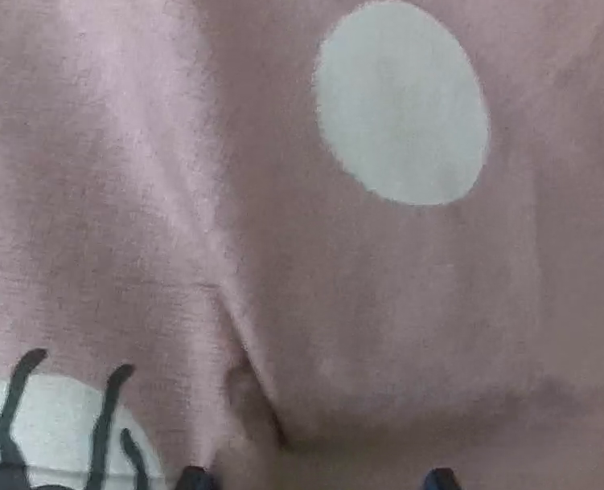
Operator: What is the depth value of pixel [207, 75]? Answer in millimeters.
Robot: Somewhere near 115 mm.
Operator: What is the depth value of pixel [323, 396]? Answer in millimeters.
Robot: Somewhere near 124 mm.
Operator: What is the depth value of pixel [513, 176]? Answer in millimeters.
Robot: Somewhere near 165 mm.
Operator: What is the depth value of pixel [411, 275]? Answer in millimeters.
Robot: Somewhere near 139 mm.
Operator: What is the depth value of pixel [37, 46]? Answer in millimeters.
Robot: Somewhere near 116 mm.
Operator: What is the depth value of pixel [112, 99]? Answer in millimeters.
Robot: Somewhere near 118 mm.
